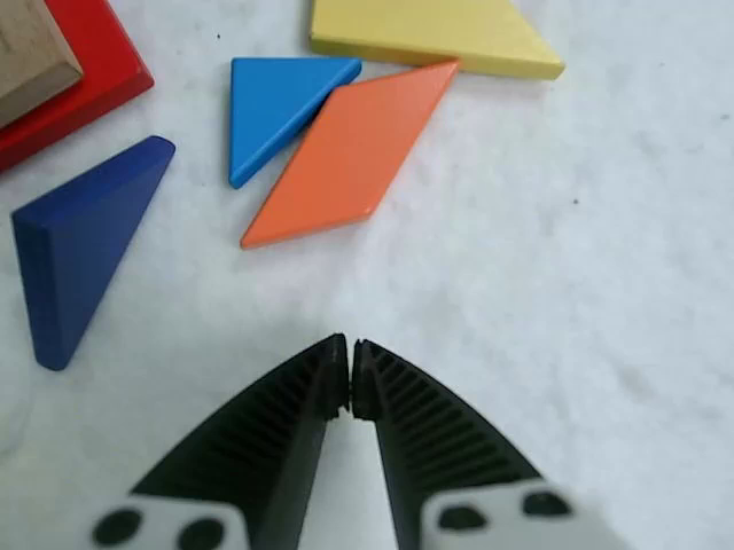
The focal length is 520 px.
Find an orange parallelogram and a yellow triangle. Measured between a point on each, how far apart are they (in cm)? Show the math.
Orange parallelogram: pixel (350, 155), depth ≈ 13.2 cm
Yellow triangle: pixel (429, 34), depth ≈ 13.8 cm
Offset across the image ≈ 3.9 cm
Depth offset = 13.8 - 13.2 = 0.6 cm
Straight-line distance = √(offset across the image² + depth offset²) = √(3.9² + 0.6²) = 3.9 cm
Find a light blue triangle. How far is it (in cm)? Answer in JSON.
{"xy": [271, 109], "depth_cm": 13.4}
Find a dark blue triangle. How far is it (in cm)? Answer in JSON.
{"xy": [80, 245], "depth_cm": 11.8}
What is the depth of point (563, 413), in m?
0.14
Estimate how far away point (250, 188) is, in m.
0.14
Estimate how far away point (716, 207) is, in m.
0.14
